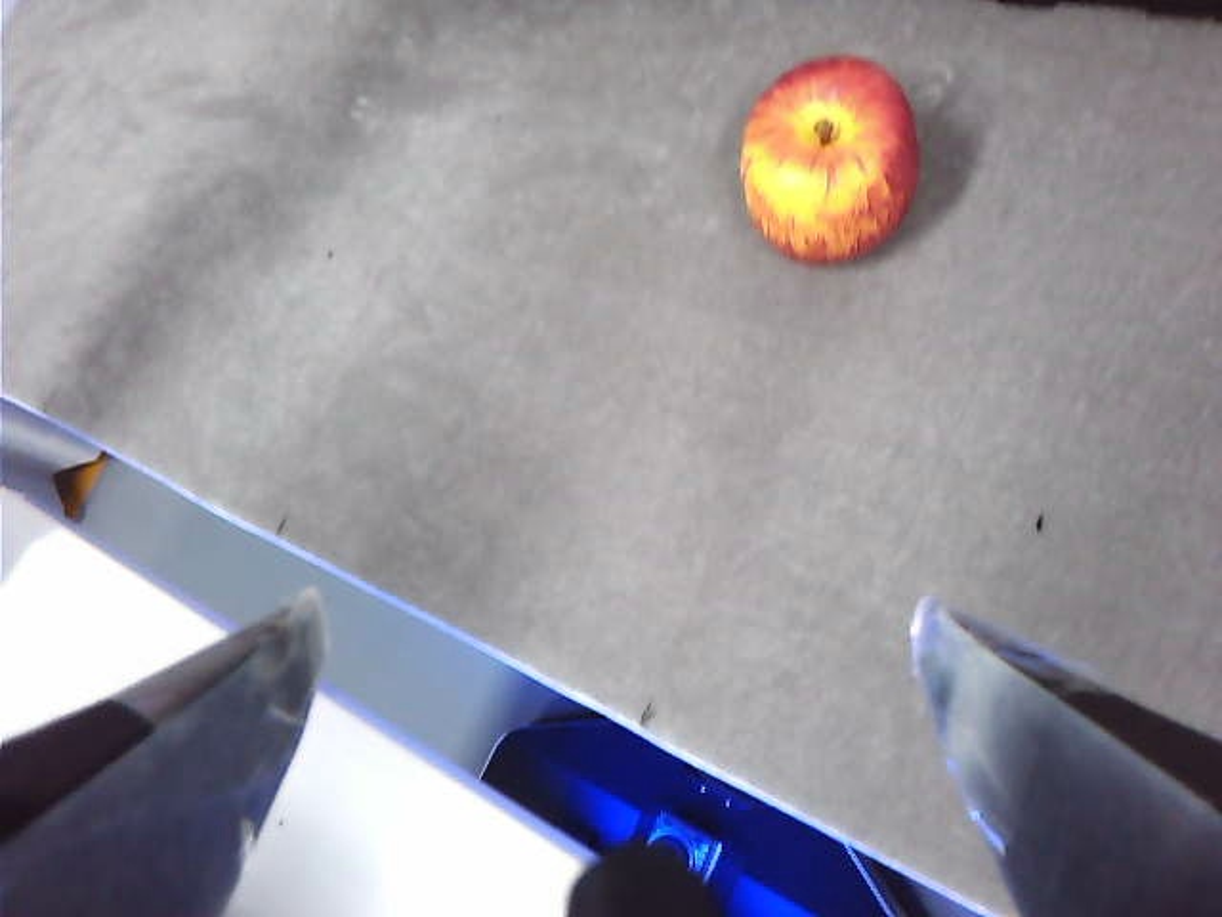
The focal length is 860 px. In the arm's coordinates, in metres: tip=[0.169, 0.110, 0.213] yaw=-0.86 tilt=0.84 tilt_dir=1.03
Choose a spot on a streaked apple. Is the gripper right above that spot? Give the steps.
Streaked apple: pixel (831, 157)
Going straight down, the gripper lands at: (810, 748)
Offset right in the image: about 0.034 m
Offset up in the image: about 0.200 m
Image right, in the arm's axes = (cos(yaw), sin(yaw)) = (cos(-0.86), sin(-0.86)) = (0.652, -0.758)
Image up, in the arm's axes = (-sin(yaw), cos(yaw)) = (0.758, 0.652)
Move = offset right * image right + offset up * image up = 0.034 * (0.652, -0.758) + 0.200 * (0.758, 0.652) = (0.174, 0.105) m
Goal = tip + move = (0.169, 0.110) + (0.174, 0.105) = (0.343, 0.215) m
Distance to move = sqrt(0.174^2 + 0.105^2) = 0.203 m
Lined up (within 0.02 m)? 0.203 >= 0.02, so no
